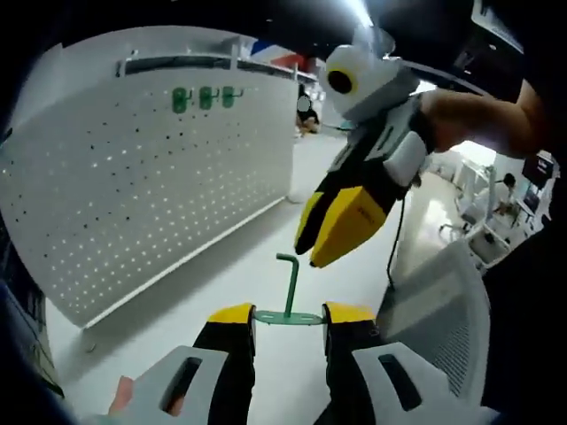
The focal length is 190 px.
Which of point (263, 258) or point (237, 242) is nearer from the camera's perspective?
point (263, 258)

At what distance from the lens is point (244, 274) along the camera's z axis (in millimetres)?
350

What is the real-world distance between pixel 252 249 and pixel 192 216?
0.493 feet

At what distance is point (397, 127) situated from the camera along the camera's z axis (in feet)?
0.31

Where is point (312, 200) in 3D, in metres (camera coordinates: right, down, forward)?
(0.020, -0.012, 0.145)

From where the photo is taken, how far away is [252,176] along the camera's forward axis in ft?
1.47

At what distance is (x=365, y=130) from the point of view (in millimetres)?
140

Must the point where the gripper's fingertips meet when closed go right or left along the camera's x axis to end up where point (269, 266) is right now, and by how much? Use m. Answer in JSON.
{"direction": "left", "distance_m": 0.031}

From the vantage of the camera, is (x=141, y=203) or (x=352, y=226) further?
(x=141, y=203)

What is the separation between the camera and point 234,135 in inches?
13.84

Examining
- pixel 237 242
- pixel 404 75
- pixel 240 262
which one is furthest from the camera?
pixel 237 242

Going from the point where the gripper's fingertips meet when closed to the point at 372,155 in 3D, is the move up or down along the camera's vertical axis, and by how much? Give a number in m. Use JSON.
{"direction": "up", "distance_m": 0.087}

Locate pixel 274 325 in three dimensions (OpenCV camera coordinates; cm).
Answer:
(-1.9, 17.4, 26.5)

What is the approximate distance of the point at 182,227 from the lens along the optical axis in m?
0.33

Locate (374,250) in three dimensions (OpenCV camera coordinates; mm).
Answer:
(216, 83, 421)

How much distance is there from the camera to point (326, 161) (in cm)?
99.9

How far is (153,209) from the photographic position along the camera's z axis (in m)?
0.26

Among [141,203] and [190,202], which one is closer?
[141,203]

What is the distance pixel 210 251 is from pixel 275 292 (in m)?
0.18

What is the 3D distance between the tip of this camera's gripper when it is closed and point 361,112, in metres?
0.15

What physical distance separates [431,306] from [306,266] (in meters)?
0.26

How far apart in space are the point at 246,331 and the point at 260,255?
0.33 metres

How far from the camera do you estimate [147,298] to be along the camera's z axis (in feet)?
0.87

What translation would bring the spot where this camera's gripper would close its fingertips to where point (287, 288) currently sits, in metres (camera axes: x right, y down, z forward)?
(0.005, 0.082, 0.205)

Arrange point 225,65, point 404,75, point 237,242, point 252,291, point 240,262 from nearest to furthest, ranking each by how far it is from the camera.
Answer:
point 404,75
point 252,291
point 240,262
point 237,242
point 225,65

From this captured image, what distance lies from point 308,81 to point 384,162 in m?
4.72

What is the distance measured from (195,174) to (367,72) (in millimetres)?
314
